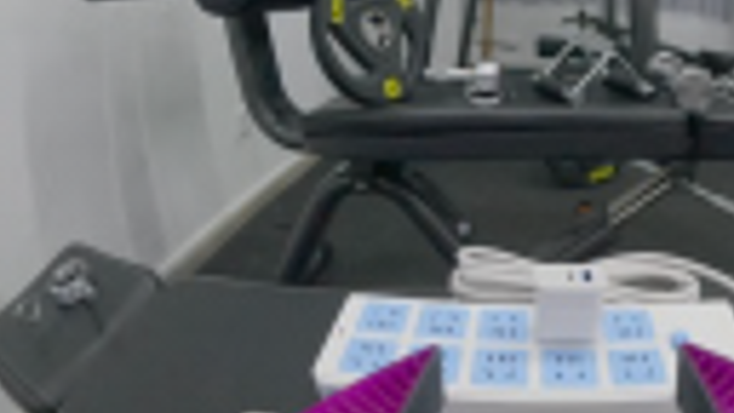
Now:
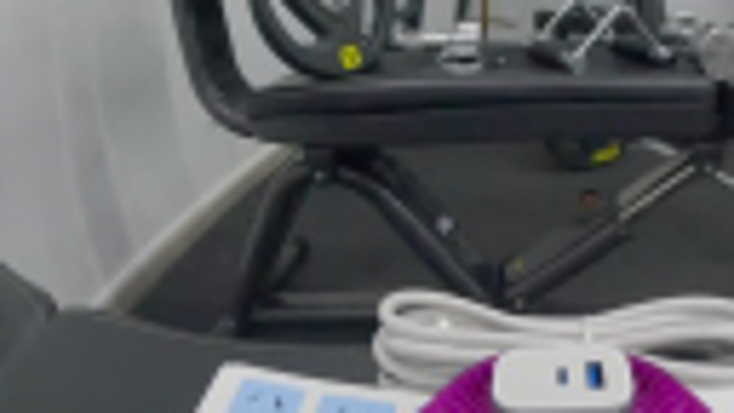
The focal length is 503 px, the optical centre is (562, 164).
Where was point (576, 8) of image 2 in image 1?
[575, 52]
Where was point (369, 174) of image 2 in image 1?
[402, 184]
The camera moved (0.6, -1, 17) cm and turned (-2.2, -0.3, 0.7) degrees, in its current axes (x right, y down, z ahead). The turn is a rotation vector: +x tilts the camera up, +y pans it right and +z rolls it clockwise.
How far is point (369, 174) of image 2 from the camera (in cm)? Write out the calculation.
In image 1: (402, 184)
Lens distortion: too large to triangulate
Estimated depth ≈ 76.4 cm
